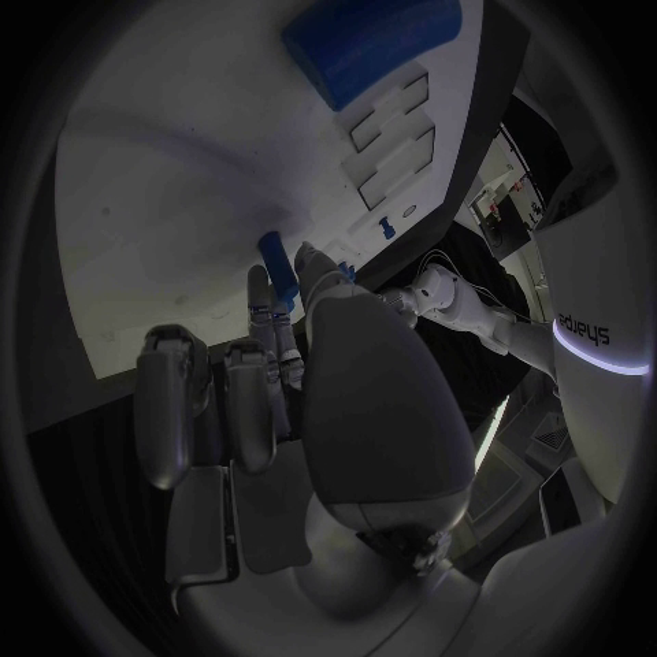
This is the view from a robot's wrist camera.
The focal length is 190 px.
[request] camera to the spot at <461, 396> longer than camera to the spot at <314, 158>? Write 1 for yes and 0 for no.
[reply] 1
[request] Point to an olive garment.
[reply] I don't see an olive garment.
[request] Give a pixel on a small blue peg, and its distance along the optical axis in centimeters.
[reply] <279, 267>, 11.0 cm
